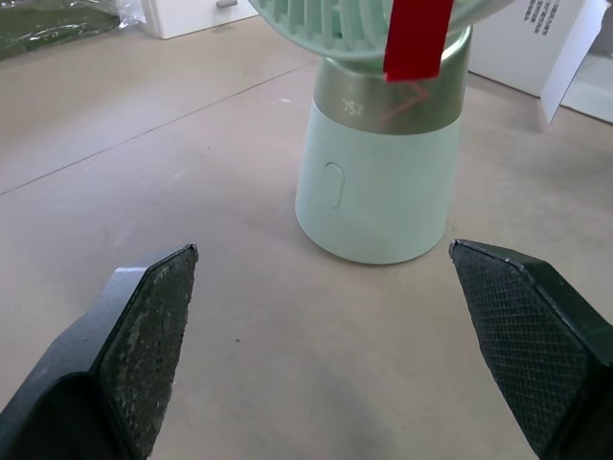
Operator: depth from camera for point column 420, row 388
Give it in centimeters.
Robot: 14.5 cm
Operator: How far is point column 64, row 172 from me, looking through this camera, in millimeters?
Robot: 253 mm
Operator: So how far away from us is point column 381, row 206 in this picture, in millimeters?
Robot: 173 mm
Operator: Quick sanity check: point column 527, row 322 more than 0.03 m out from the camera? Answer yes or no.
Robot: yes
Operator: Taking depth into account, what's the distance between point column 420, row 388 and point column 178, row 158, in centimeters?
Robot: 21.5 cm
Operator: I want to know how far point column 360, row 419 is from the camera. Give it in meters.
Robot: 0.138 m
